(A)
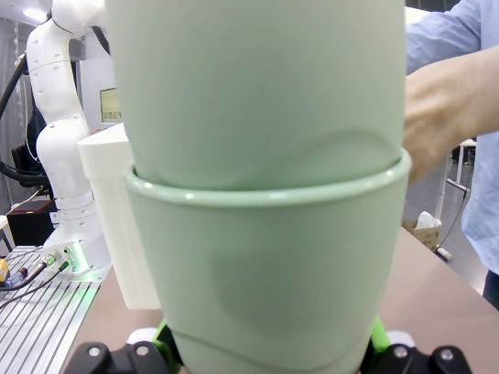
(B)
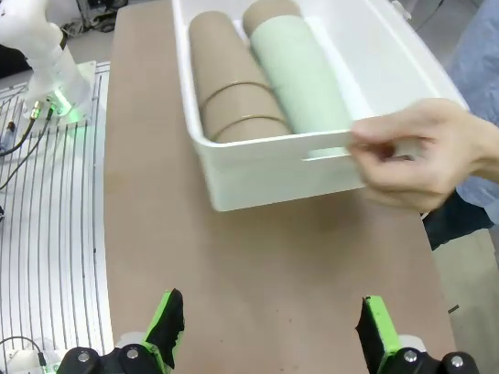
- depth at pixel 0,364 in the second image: 528 mm
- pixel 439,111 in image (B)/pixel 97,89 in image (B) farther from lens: Pixel 97,89 in image (B)
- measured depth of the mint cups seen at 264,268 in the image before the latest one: 65 mm
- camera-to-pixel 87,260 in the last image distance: 658 mm
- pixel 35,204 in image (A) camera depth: 2304 mm
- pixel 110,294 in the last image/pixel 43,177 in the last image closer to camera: Pixel 110,294 in the last image
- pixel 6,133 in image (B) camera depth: 774 mm
